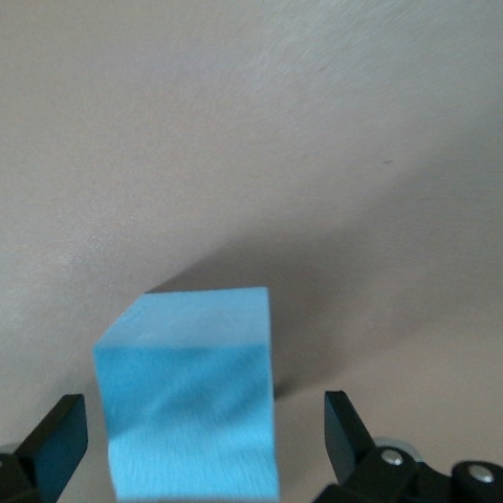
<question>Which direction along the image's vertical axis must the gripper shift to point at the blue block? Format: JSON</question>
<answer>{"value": "up"}</answer>
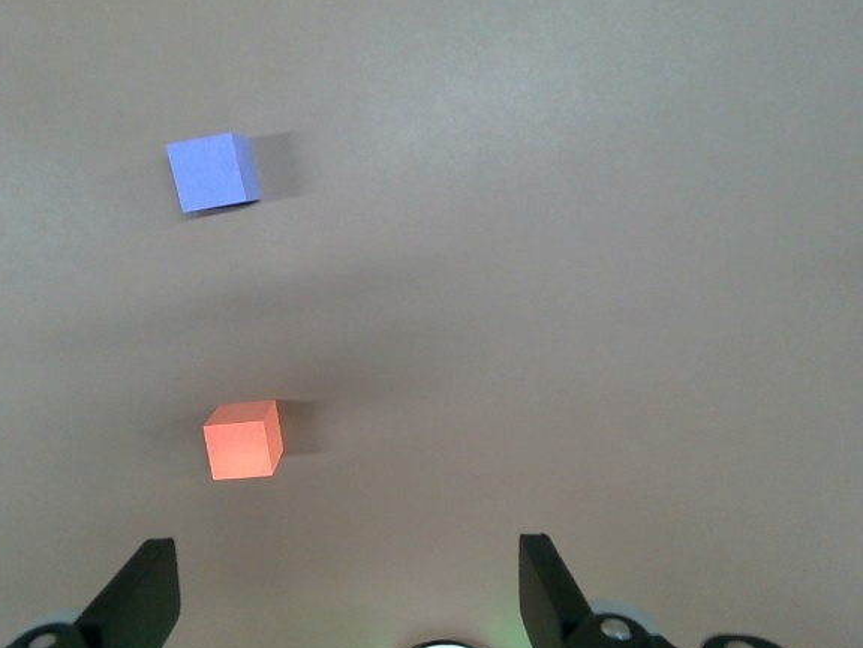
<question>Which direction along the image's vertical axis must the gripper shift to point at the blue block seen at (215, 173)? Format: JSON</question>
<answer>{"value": "up"}</answer>
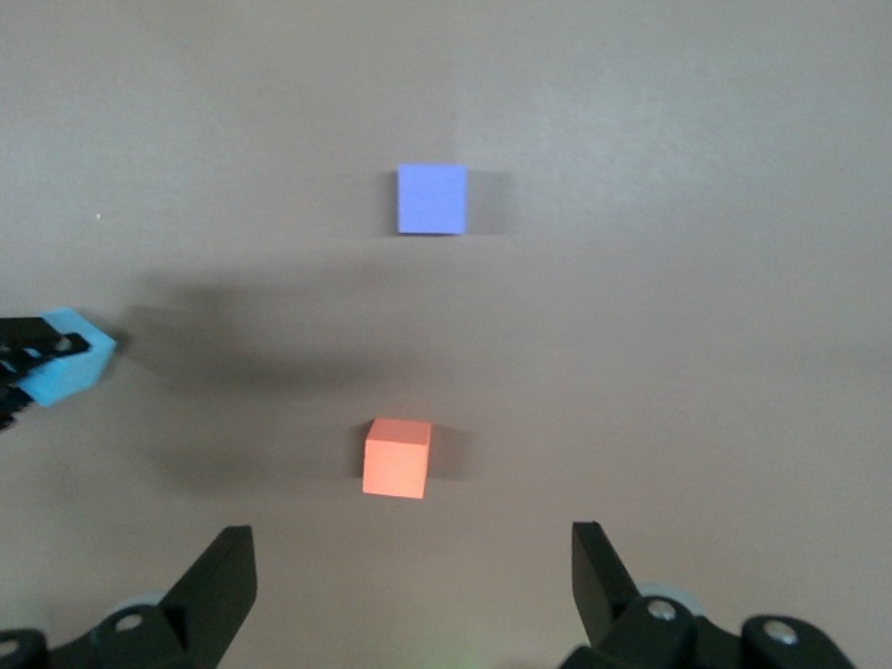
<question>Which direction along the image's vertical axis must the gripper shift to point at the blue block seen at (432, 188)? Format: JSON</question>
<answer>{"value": "up"}</answer>
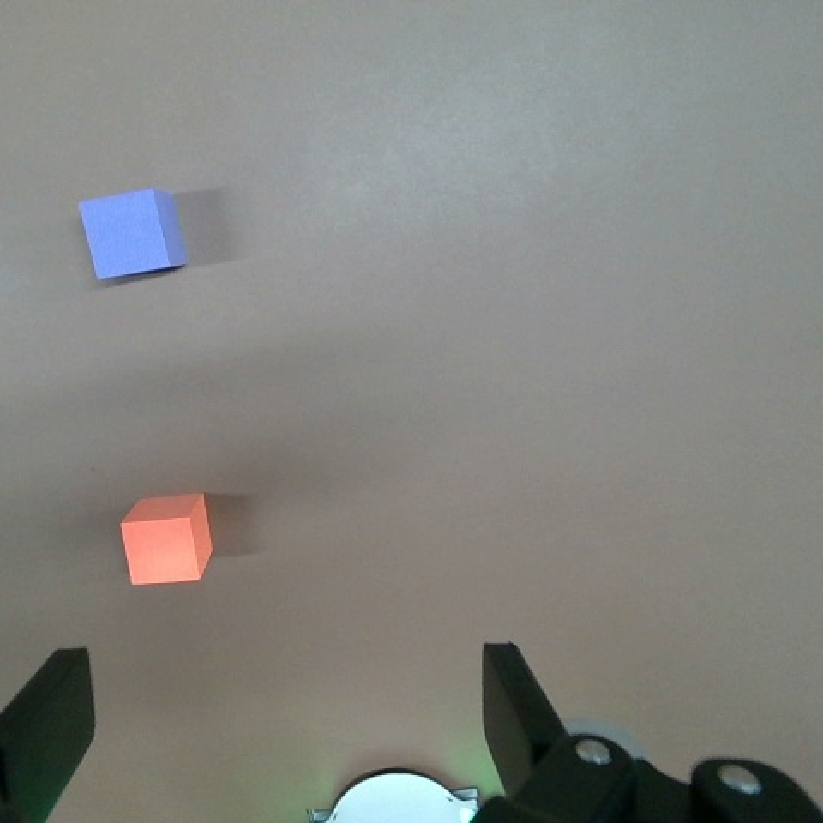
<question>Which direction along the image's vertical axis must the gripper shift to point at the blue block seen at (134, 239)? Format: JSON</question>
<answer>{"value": "up"}</answer>
